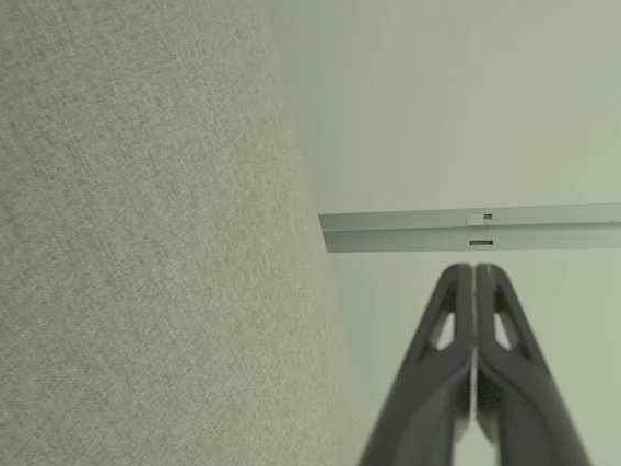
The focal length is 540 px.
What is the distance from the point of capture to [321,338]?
0.429m

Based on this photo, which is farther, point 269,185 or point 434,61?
point 434,61

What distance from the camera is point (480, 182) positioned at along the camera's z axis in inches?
27.87

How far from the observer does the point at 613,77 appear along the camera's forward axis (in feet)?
1.918

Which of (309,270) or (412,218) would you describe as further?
(412,218)

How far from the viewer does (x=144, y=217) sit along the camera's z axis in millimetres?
236

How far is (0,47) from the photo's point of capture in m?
0.182

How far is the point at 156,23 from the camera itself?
24.9 centimetres

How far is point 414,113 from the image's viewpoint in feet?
2.252

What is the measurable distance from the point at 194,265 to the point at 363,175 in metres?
0.515

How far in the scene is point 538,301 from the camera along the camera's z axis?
77.4 cm

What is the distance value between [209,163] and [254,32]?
10.3 cm

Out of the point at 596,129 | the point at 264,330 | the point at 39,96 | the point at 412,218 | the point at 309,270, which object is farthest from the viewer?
the point at 412,218

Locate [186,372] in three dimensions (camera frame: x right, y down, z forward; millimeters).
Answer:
(-53, 62, 257)

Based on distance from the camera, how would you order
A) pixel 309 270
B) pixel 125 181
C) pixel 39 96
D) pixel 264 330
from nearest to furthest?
pixel 39 96 < pixel 125 181 < pixel 264 330 < pixel 309 270

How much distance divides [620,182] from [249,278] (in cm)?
56.4

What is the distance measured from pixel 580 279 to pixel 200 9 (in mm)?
671

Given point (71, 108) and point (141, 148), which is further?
point (141, 148)

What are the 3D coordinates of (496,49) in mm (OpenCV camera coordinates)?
(224, -226, 615)

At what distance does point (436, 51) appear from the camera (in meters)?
0.640

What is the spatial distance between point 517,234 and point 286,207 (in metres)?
0.480

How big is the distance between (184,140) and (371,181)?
0.512m

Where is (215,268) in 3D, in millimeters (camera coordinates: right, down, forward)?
(-44, 17, 283)
